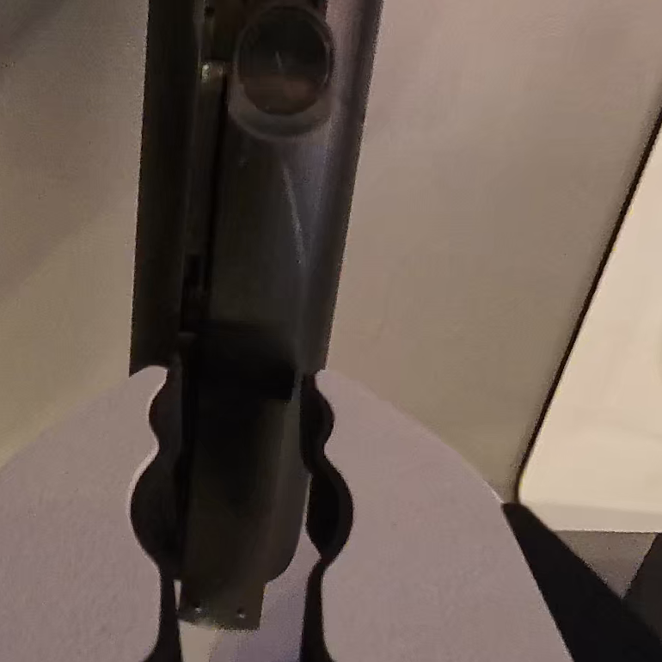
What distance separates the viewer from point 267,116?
0.12 meters

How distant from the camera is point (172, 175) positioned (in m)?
0.13

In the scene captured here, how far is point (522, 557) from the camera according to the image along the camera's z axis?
0.282 ft

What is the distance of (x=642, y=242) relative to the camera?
0.965ft

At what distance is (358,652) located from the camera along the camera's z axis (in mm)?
70

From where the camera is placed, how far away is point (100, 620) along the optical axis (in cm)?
6.9

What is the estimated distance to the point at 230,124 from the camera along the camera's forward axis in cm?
12.6

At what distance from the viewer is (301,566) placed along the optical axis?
292mm
